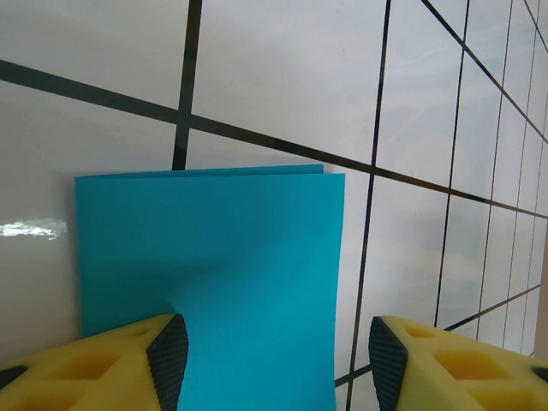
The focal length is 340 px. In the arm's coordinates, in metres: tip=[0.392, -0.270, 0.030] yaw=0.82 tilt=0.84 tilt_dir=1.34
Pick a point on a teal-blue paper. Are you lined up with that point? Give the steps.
Teal-blue paper: at (235, 253)
Where the gripper would land if lowered vertically: (232, 310)
Error right in the picture ≈ 0.001 m
Error up in the picture ≈ 0.019 m
Picture right, in the arm's axes = (cos(yaw), sin(yaw)) = (cos(0.82), sin(0.82)) = (0.682, 0.731)
Picture up, in the arm's axes = (-sin(yaw), cos(yaw)) = (-0.731, 0.682)
Move = error right × picture right + error up × picture up = 0.001 × (0.682, 0.731) + 0.019 × (-0.731, 0.682) = (-0.013, 0.014) m
New position = tip + move = (0.392, -0.270) + (-0.013, 0.014) = (0.379, -0.256) m
Distance to move = √((-0.013)² + 0.014²) = 0.019 m
Lined up (within 0.02 m)? 0.019 < 0.02, so yes
